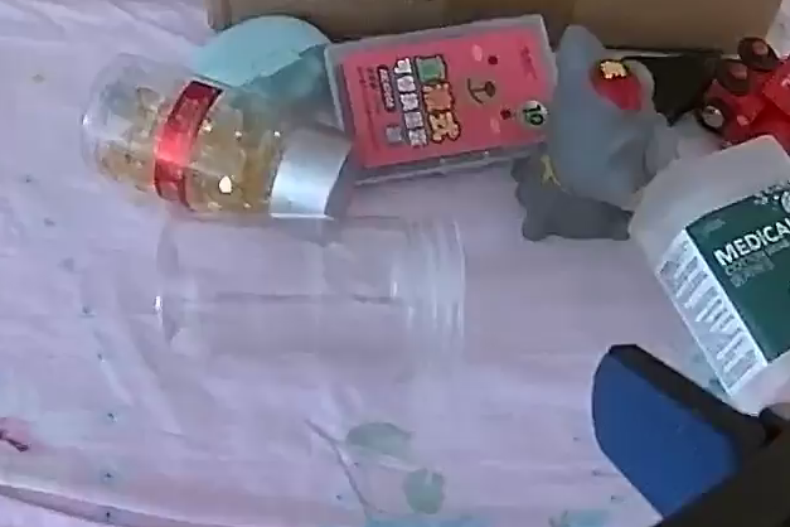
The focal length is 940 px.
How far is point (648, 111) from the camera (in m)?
0.288
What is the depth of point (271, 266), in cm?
32.2
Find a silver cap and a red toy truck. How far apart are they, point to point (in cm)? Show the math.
Silver cap: at (309, 184), depth ≈ 30.1 cm
Red toy truck: at (764, 93), depth ≈ 34.2 cm
Gap across the image ≈ 18.6 cm
Depth gap = 34.2 - 30.1 = 4.1 cm
Straight-line distance = √(gap across the image² + depth gap²) = √(18.6² + 4.1²) = 19.0 cm
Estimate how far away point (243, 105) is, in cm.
31.5
